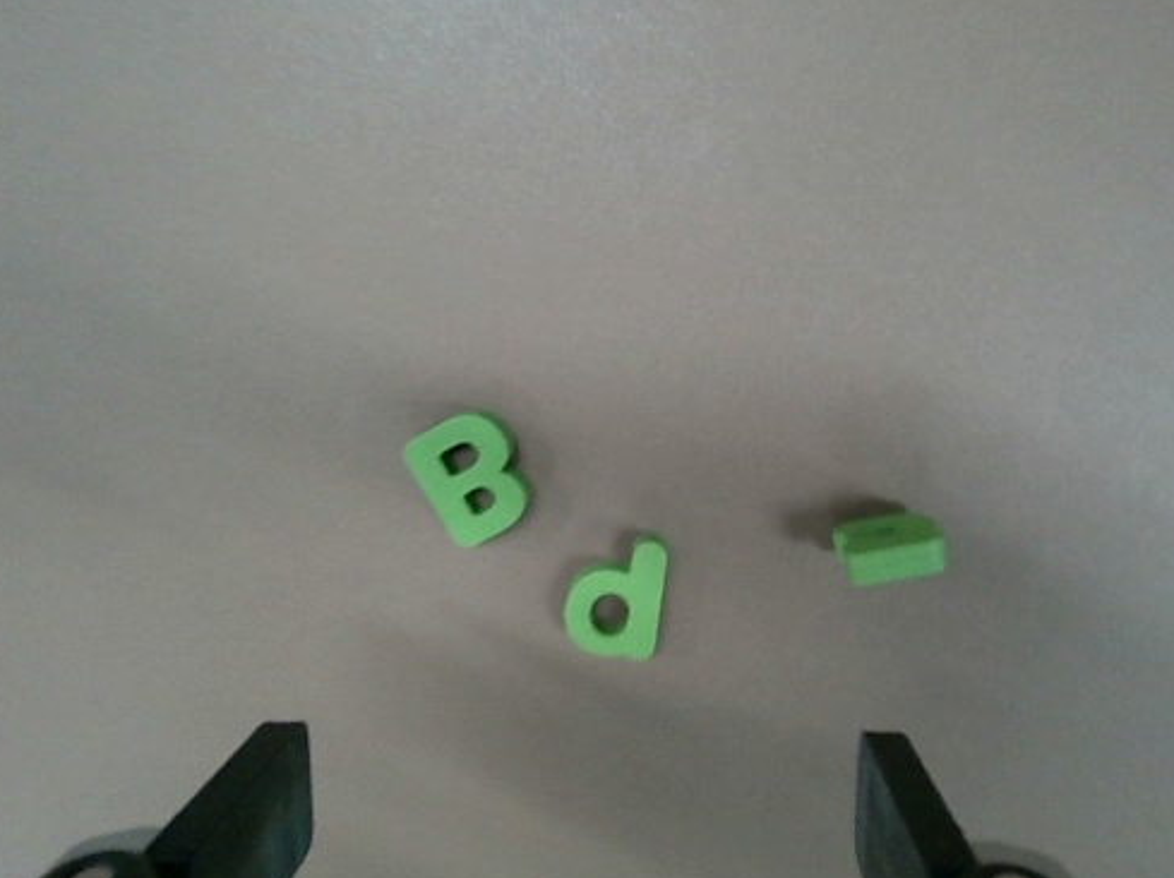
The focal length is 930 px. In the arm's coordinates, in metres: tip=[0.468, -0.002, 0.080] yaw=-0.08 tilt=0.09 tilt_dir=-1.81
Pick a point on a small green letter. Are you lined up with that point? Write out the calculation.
Small green letter: pixel (478, 497)
Spot straight below the gripper: (609, 602)
Offset right in the picture ≈ -0.032 m
Offset up in the picture ≈ 0.030 m
Picture right, in the arm's axes = (cos(yaw), sin(yaw)) = (cos(-0.08), sin(-0.08)) = (0.997, -0.080)
Picture up, in the arm's axes = (-sin(yaw), cos(yaw)) = (0.080, 0.997)
Move = offset right × picture right + offset up × picture up = -0.032 × (0.997, -0.080) + 0.030 × (0.080, 0.997) = (-0.030, 0.032) m
Goal = tip + move = (0.468, -0.002) + (-0.030, 0.032) = (0.438, 0.030) m
Length of the move = √((-0.030)² + 0.032²) = 0.044 m
Lined up (within 0.02 m)? 0.044 ≥ 0.02, so no
